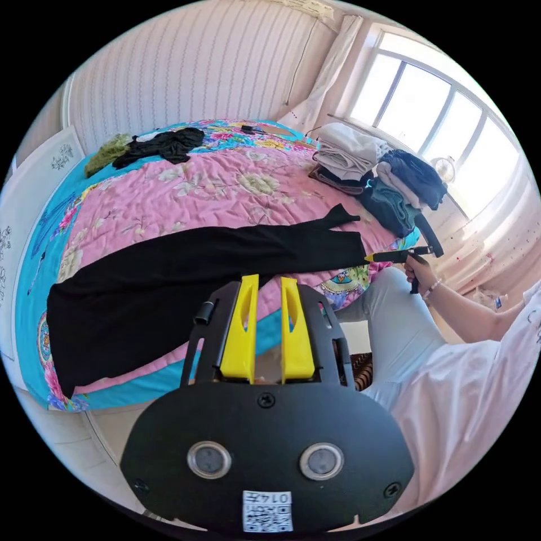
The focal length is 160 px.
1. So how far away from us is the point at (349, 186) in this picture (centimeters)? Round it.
63 cm.
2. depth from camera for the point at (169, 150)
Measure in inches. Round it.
23 in.
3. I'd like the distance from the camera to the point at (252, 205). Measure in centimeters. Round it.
48 cm.
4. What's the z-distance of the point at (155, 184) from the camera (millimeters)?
441 mm.
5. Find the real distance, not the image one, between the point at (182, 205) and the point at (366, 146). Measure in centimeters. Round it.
76 cm.
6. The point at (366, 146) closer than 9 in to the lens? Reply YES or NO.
NO.
